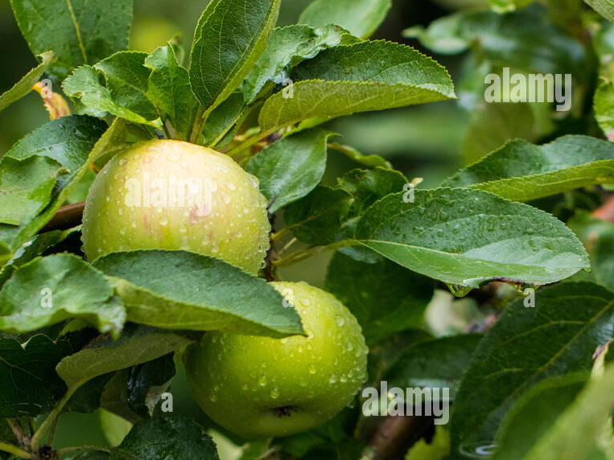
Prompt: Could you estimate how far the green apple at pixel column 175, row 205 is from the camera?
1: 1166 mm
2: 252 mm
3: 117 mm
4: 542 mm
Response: 4

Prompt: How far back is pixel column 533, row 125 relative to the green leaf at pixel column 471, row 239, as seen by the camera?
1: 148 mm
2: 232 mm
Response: 2

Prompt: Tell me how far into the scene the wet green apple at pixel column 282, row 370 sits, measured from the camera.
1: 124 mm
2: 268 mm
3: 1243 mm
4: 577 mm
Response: 4

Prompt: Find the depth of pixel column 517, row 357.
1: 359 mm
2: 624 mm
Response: 2

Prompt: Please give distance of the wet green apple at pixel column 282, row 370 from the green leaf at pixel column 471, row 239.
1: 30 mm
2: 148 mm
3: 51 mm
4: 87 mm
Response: 4

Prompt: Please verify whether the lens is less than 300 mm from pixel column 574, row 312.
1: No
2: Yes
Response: 1

